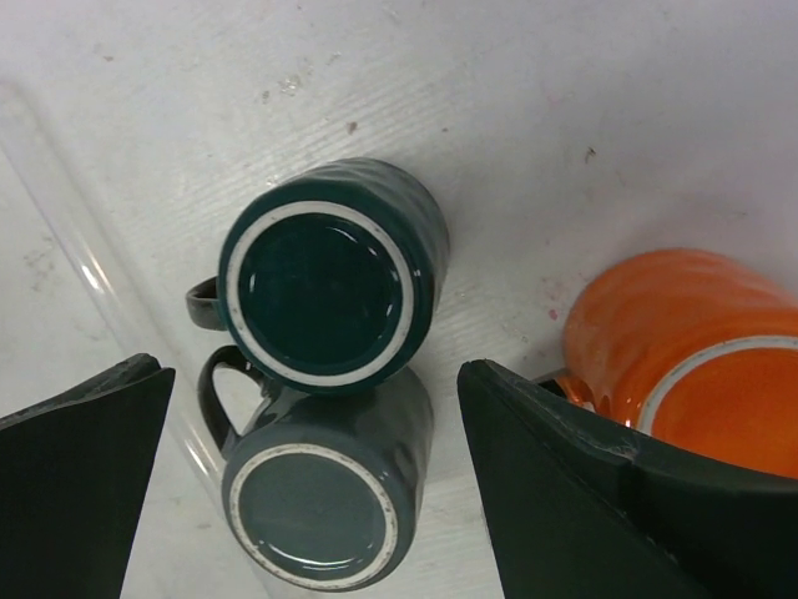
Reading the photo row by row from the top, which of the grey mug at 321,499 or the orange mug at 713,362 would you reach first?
The orange mug
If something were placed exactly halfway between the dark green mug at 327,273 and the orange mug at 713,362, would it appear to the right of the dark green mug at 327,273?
Yes
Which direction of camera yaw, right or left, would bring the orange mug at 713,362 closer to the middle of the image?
Right
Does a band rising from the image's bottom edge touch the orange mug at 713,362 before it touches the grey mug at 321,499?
No
